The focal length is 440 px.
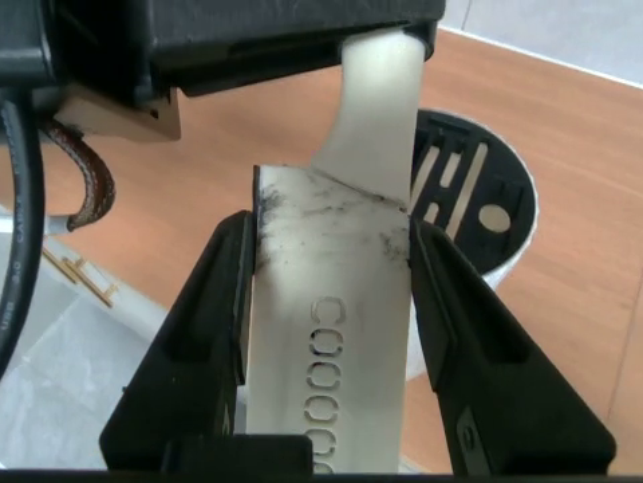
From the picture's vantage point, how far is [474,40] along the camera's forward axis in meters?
0.691

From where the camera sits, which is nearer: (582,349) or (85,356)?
(582,349)

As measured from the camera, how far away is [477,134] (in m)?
0.298

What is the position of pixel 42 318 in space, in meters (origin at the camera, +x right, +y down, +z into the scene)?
(-0.803, 0.221, 1.210)

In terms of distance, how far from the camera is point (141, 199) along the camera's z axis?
0.560m

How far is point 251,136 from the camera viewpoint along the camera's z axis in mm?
629

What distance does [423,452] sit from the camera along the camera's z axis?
1.267ft

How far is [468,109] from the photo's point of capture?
641mm

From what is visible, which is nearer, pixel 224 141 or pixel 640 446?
pixel 640 446

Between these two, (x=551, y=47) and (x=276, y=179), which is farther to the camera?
(x=551, y=47)

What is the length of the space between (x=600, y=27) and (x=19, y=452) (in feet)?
5.240

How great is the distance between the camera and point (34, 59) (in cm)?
9.4

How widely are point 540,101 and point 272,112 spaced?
386 millimetres

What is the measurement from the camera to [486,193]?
29.3cm

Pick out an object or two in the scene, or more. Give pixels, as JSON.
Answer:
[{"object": "perforated blade", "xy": [327, 290]}]

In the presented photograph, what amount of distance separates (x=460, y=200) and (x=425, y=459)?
0.236 metres

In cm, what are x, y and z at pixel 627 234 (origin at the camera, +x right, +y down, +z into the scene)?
(35.9, -0.9, 53.2)

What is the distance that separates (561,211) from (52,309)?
1293 mm
